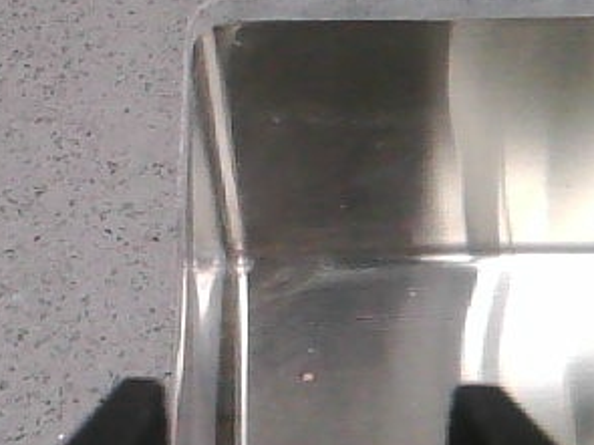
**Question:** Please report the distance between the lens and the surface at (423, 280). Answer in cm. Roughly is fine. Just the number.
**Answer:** 57

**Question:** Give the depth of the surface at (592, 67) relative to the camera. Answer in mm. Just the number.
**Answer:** 439

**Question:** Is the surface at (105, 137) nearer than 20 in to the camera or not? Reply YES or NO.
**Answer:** YES

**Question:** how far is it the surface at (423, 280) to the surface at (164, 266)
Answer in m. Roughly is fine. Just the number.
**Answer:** 0.26

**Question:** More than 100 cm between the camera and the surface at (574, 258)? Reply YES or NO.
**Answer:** NO

